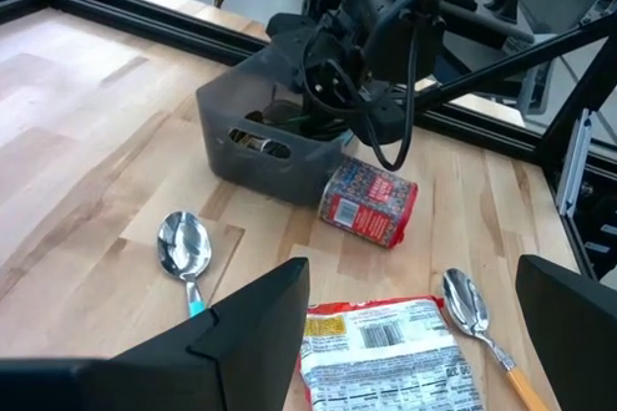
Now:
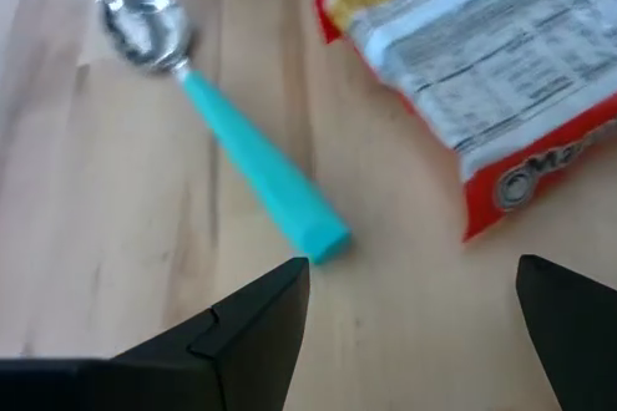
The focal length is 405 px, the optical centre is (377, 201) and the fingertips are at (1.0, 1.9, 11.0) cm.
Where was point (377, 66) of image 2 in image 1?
[304, 372]
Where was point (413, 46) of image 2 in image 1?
[325, 373]
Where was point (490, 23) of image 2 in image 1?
[363, 379]
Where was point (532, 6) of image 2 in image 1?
[384, 381]
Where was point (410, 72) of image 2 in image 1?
[318, 388]
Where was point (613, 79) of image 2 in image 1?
out of view
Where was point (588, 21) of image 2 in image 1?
[403, 402]
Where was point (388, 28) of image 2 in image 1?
[318, 355]
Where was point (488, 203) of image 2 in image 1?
out of view
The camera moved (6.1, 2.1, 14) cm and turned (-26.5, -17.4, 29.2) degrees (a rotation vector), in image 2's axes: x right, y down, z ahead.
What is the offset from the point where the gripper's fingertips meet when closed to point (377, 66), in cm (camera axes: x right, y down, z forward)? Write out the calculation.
Match in image 1: (304, 372)
Lens distortion: small
Without the rotation = (304, 372) rotated by (26.5, 17.4, -29.2) degrees = (467, 165)
Shift in y = 165 - 66 = 99 px
Pixels from centre = 165 - 201 = -36 px
Depth = (focal length * move down - pixels from centre * move ahead) / shift = (405 * 2.1 - (-36) * 14) / 99 = (850.5 - (-504)) / 99 = 1354.5 / 99 = 13.7 cm
Right of the camera = (x - centre x) * depth / focal length = (377 - 377) * 13.7 / 405 = 0.0 cm
Down from the camera = (y - centre y) * depth / focal length = (66 - 201) * 13.7 / 405 = -4.6 cm
Offset = (right, down, depth) - fingertips = (0.0, -4.6, 13.7) - (1.0, 1.9, 11.0) = (-1.0, -6.5, 2.7) cm
If I closed now, would that point be between the fingertips? no
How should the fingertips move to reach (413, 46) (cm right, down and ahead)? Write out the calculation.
Match in image 1: (325, 373)
Lens distortion: small
Without the rotation = (325, 373) rotated by (26.5, 17.4, -29.2) degrees = (486, 157)
Shift in y = 157 - 46 = 111 px
Pixels from centre = 157 - 201 = -44 px
Depth = (focal length * move down - pixels from centre * move ahead) / shift = (405 * 2.1 - (-44) * 14) / 111 = (850.5 - (-616)) / 111 = 1466.5 / 111 = 13.2 cm
Right of the camera = (x - centre x) * depth / focal length = (413 - 377) * 13.2 / 405 = 1.2 cm
Down from the camera = (y - centre y) * depth / focal length = (46 - 201) * 13.2 / 405 = -5.1 cm
Offset = (right, down, depth) - fingertips = (1.2, -5.1, 13.2) - (1.0, 1.9, 11.0) = (0.2, -7.0, 2.2) cm
If I closed now, would that point be between the fingertips? no
